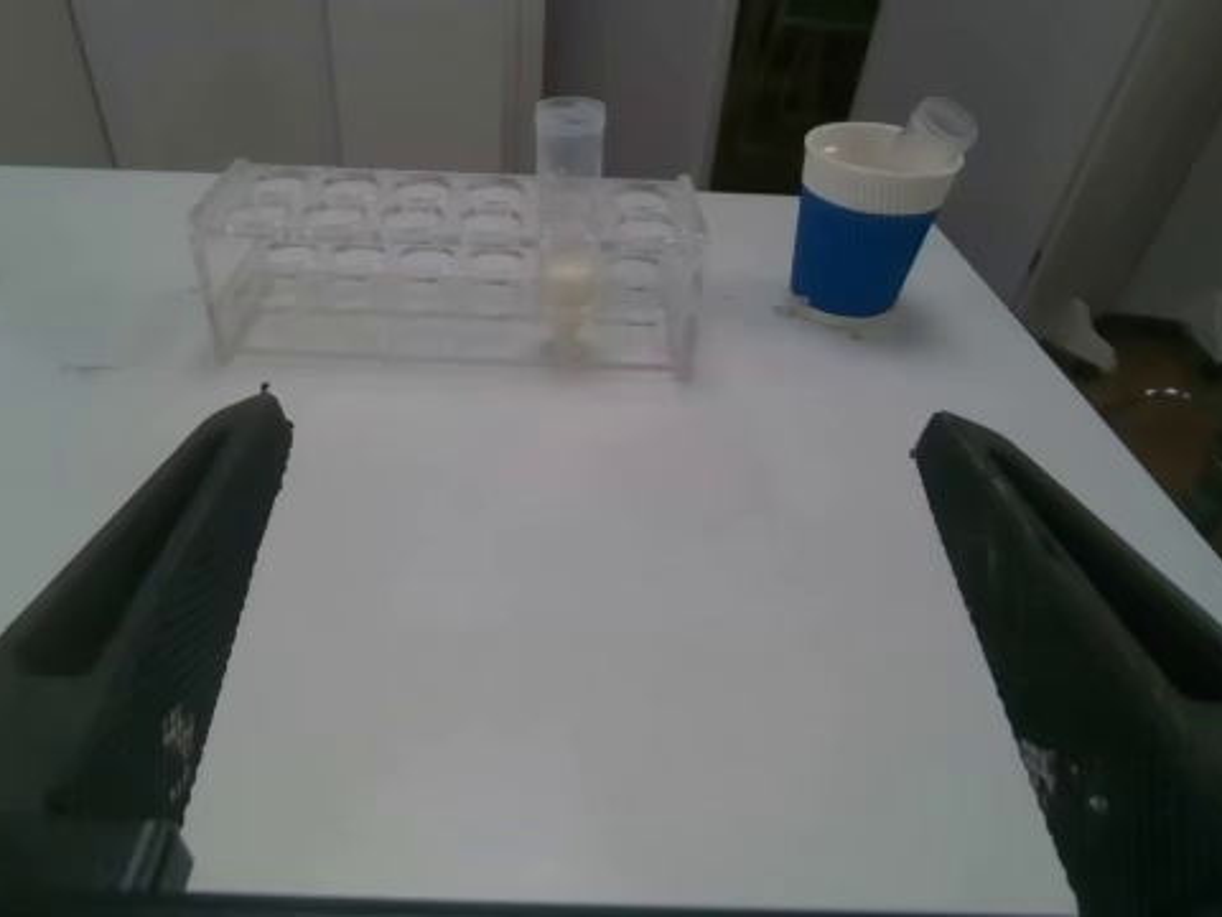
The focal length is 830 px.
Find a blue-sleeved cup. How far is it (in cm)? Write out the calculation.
Location: (877, 182)
Endpoints: (866, 320), (886, 125)
Size in the image = √((886 - 866)² + (320 - 125)²) = 196 px
True size ≈ 10.3 cm
Distance from the camera = focal length · true size / size in the image = 830 · 10.3 / 196 = 43.6 cm
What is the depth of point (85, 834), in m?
0.065
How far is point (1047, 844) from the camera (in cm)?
23.8
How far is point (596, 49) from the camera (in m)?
1.169
